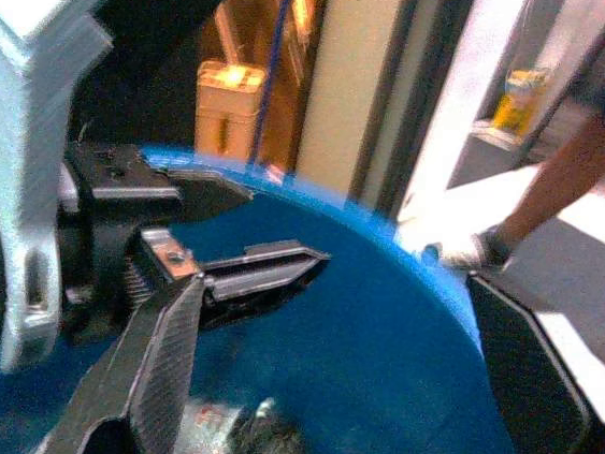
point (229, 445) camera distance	33 cm
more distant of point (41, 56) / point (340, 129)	point (340, 129)
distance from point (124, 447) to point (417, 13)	97 cm
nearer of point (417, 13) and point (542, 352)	point (542, 352)
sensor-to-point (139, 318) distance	8 cm
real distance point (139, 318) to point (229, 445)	28 cm
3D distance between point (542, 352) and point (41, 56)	11 cm
